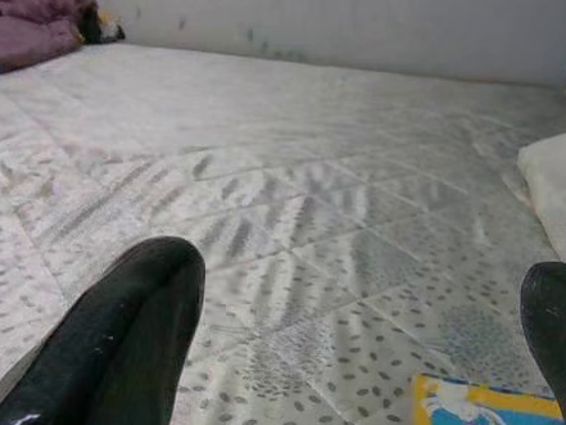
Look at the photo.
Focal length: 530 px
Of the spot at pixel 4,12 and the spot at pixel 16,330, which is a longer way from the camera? spot at pixel 4,12
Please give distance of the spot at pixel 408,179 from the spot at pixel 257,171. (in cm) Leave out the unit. 20.3
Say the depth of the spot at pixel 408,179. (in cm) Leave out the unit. 69.9
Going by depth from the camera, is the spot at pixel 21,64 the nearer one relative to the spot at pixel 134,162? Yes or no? no
